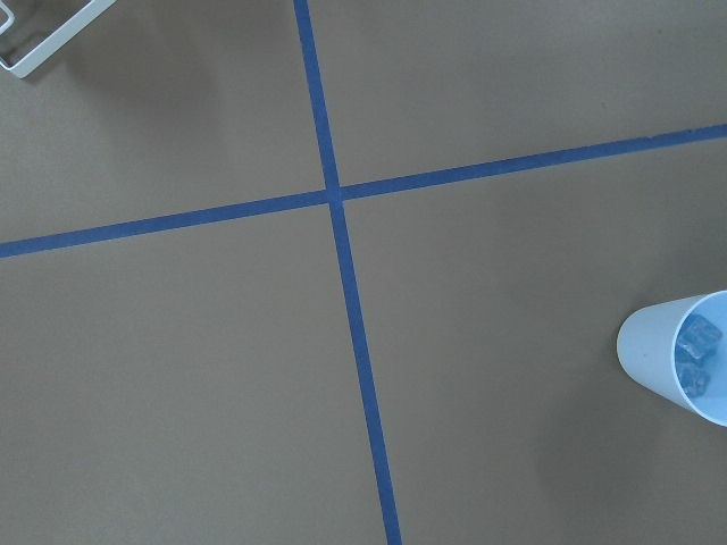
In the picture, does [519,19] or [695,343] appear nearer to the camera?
[695,343]

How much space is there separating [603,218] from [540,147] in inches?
2.72

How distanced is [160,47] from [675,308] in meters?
0.382

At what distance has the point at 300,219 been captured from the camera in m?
0.373

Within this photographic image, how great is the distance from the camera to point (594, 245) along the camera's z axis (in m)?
0.379

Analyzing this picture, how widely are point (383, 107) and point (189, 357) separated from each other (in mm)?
223

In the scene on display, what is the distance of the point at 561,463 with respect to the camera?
1.222ft

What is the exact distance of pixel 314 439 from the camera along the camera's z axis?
14.45 inches

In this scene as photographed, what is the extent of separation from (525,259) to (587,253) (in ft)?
0.150

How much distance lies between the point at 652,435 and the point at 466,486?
0.138 metres

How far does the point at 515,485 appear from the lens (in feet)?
1.217

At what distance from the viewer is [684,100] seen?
386 millimetres

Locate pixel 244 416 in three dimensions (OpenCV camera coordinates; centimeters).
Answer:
(-8.3, 9.7, 36.6)

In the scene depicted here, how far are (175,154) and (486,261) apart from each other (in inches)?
9.15

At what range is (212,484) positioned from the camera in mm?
363

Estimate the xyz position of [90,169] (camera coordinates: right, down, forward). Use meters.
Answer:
(-0.191, -0.074, 0.369)

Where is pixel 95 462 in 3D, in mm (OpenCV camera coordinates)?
(-184, 128, 361)

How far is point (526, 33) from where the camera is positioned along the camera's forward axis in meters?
0.384

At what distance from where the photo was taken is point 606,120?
0.383 m
